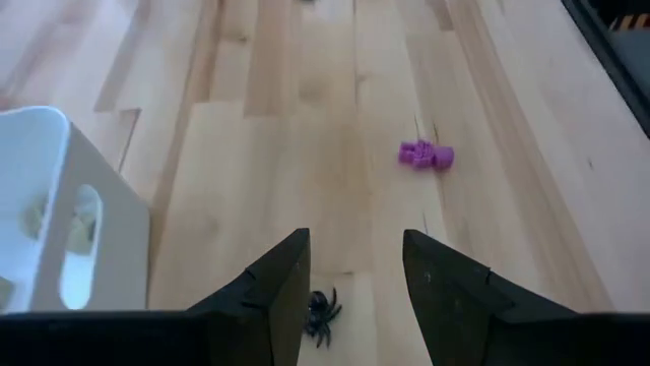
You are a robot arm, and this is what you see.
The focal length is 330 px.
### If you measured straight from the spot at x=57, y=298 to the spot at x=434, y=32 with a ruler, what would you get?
0.304 m

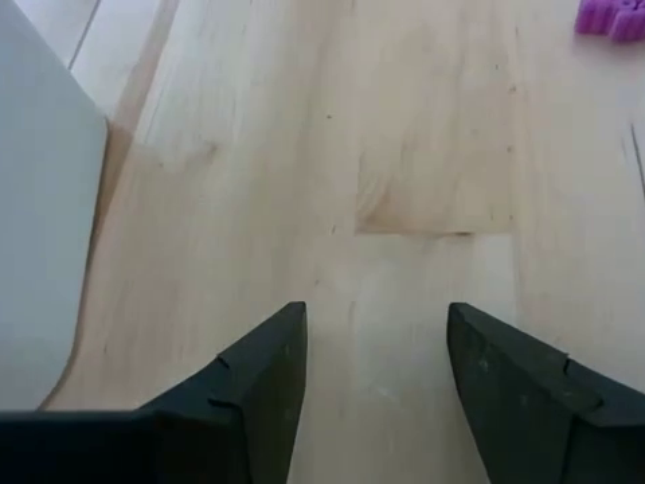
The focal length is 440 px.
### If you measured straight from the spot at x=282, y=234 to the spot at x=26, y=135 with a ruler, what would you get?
0.077 m

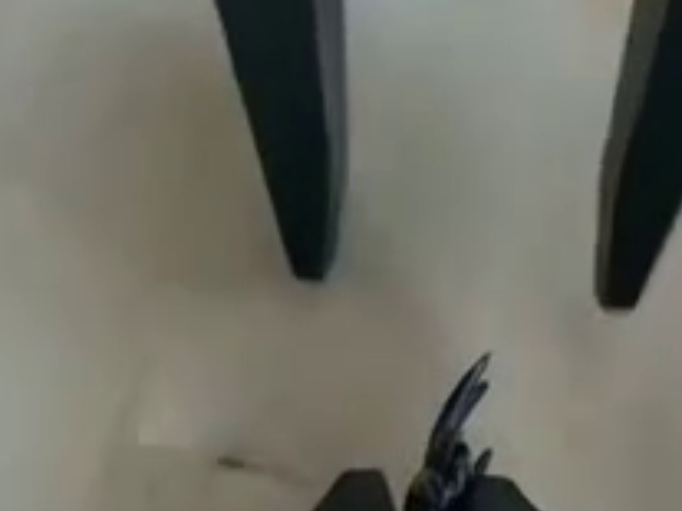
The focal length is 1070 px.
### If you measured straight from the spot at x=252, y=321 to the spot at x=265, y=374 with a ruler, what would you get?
0.007 m

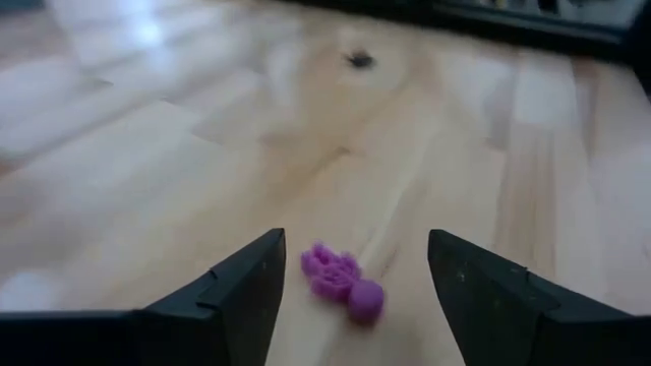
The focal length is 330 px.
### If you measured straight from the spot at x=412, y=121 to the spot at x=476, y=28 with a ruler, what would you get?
0.212 m

